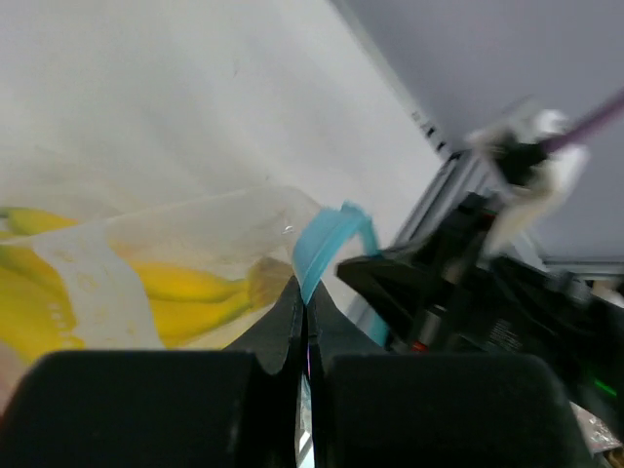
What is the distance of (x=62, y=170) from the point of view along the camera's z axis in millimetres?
330

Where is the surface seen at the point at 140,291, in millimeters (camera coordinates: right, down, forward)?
(-141, 44, 308)

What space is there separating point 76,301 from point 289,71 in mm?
335

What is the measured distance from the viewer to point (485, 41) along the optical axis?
497 millimetres

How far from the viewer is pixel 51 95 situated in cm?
32.7

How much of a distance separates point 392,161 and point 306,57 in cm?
18.0

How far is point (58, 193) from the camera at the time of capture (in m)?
0.327

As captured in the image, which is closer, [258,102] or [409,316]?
[409,316]

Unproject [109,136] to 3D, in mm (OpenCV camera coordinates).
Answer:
(-189, -94, 350)

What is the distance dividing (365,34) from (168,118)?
0.312m

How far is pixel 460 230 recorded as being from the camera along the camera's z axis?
0.662 feet

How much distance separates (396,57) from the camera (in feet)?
1.891

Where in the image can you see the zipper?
[329,243]

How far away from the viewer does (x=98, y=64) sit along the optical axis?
34.7 centimetres

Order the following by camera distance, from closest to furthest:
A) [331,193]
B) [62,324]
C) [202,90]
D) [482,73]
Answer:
[62,324]
[202,90]
[331,193]
[482,73]

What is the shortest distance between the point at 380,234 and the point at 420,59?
10.81 inches

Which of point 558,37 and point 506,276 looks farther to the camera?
point 558,37

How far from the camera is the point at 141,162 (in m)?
0.364
